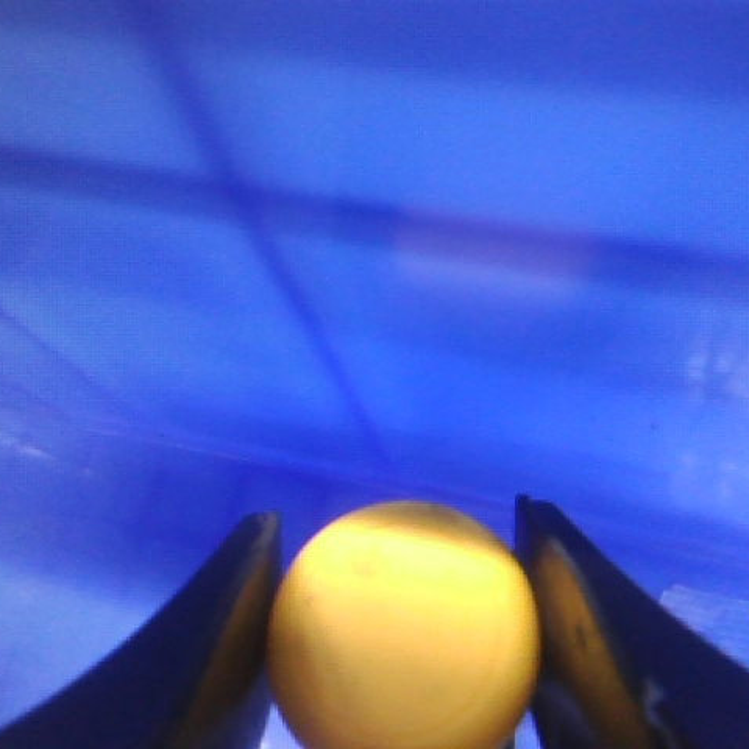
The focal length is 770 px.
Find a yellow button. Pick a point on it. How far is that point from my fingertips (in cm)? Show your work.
Where the fingertips would meet: pixel (403, 567), depth: about 11.7 cm
Yellow button: pixel (404, 632), depth: about 10.1 cm
Forward = object depth - fingertip depth = 10.1 - 11.7 = -1.6 cm
Right of the fingertips: about 0.0 cm
Down from the fingertips: about 0.4 cm
Total distance = sqrt(forward^2 + right^2 + down^2) = sqrt((-1.6)^2 + 0.0^2 + 0.4^2) = 1.6 cm
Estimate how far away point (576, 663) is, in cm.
8.5
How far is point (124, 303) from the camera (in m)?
0.12
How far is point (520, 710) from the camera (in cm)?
9.9
